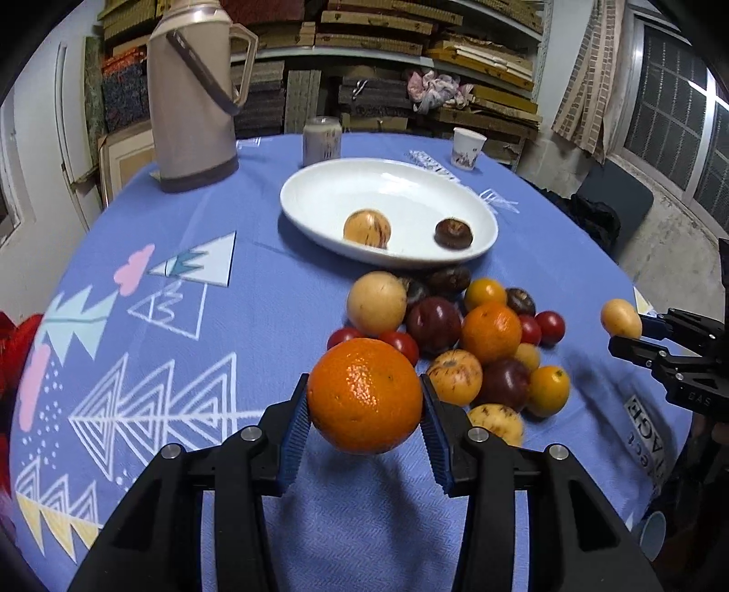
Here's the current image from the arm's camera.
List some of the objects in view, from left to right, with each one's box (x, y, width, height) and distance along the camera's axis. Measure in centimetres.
white plate: [280, 158, 218, 111]; 33.1 cm
metal can: [303, 116, 39, 51]; 37.6 cm
red cherry tomato: [327, 327, 37, 23]; 18.4 cm
red cherry tomato: [378, 331, 41, 35]; 18.1 cm
white paper cup: [451, 127, 36, 43]; 47.7 cm
red cherry tomato: [519, 315, 23, 30]; 20.1 cm
red cherry tomato: [535, 311, 30, 36]; 20.9 cm

